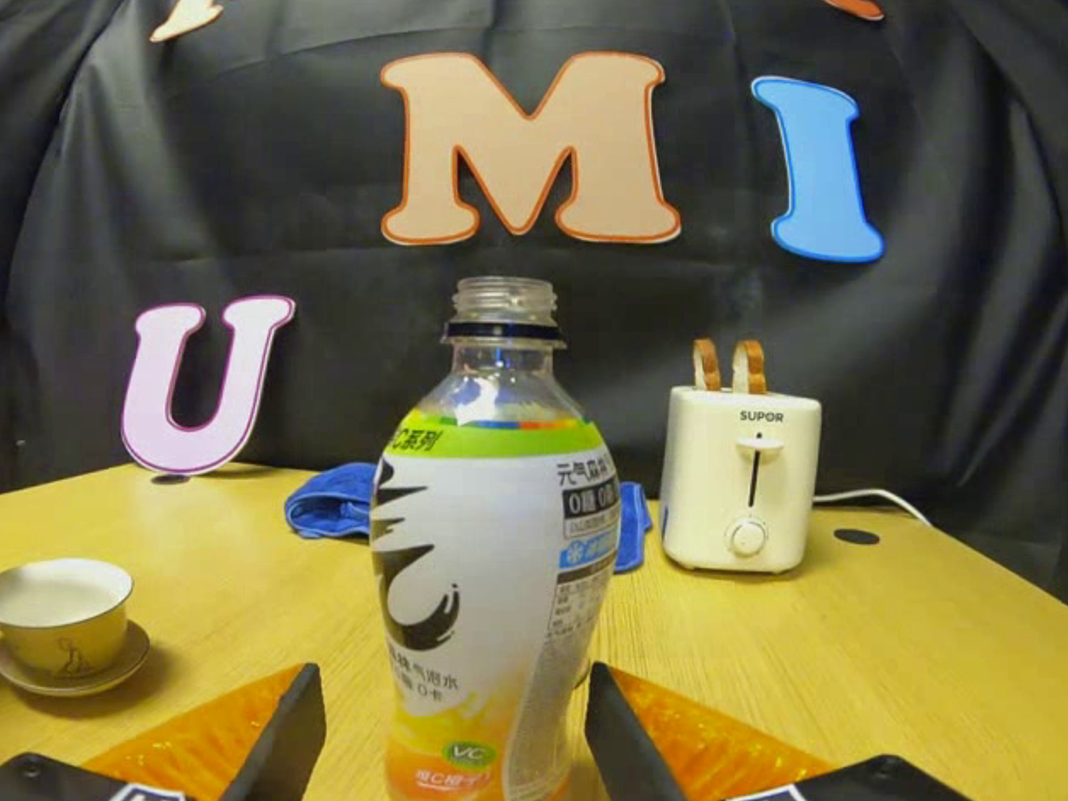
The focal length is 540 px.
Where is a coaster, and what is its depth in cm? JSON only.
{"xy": [133, 653], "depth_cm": 24.1}
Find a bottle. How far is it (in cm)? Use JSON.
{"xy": [497, 492], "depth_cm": 11.0}
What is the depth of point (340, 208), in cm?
68.4
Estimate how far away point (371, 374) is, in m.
0.745
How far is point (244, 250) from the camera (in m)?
0.742
